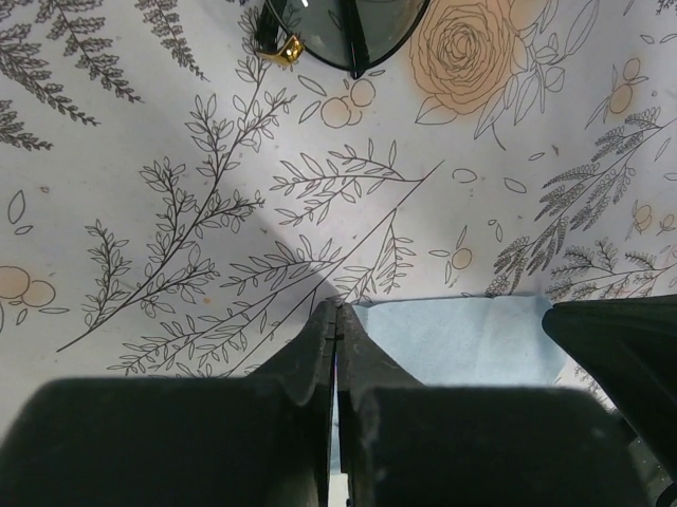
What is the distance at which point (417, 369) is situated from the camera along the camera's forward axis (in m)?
0.177

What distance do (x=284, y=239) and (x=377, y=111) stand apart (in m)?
0.051

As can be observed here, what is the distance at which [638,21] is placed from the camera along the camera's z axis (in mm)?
152

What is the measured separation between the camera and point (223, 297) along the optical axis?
137mm

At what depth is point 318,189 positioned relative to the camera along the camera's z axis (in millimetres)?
134

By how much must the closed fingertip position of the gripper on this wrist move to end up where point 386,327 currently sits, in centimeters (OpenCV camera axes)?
(2.0, 0.9, 1.4)

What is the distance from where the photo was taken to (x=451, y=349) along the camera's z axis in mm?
180

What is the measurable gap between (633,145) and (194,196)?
178mm

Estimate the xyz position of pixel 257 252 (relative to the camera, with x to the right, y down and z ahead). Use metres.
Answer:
(-0.027, -0.001, 0.135)

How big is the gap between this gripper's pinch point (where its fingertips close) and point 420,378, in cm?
5.8

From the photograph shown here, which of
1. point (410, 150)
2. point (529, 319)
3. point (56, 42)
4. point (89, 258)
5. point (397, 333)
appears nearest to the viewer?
point (56, 42)

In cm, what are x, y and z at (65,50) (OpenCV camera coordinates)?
(-6.7, -5.0, 9.9)

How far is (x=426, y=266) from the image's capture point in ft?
0.525

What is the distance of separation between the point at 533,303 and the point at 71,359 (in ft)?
0.601

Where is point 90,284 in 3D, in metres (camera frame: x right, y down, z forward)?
(-0.074, 0.008, 0.121)

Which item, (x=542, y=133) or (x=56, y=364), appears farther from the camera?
(x=542, y=133)

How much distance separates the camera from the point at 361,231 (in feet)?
0.476

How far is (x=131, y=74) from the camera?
4.16 inches

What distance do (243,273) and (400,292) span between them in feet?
0.200

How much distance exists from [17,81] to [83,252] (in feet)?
0.149

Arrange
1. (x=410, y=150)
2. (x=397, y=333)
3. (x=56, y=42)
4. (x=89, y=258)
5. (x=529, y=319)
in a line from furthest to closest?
(x=529, y=319) > (x=397, y=333) > (x=410, y=150) > (x=89, y=258) > (x=56, y=42)

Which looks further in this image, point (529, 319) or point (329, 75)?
point (529, 319)

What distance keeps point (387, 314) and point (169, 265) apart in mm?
82

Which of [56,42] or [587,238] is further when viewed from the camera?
[587,238]

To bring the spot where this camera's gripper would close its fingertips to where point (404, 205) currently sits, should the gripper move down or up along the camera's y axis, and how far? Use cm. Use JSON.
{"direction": "up", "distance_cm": 3.8}

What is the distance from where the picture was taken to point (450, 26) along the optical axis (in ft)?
0.423

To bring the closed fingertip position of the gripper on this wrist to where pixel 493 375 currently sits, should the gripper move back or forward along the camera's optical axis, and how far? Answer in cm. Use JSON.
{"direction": "forward", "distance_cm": 4.5}
